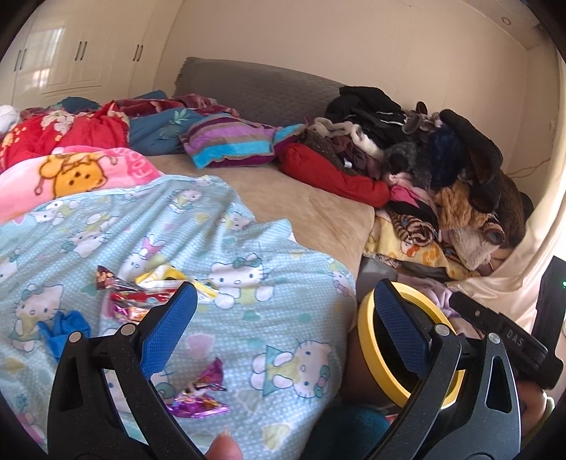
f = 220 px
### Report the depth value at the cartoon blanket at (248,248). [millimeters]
I'd say 392 mm.

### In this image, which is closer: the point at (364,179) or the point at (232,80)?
The point at (364,179) is in front.

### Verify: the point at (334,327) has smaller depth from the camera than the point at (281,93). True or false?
true

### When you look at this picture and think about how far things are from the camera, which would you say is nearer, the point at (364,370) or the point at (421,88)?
The point at (364,370) is closest.

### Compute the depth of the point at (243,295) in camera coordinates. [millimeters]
About 310 mm.

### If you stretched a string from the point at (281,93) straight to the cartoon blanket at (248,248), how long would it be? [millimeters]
About 1461 mm.

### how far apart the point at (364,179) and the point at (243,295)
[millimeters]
I get 791 mm.

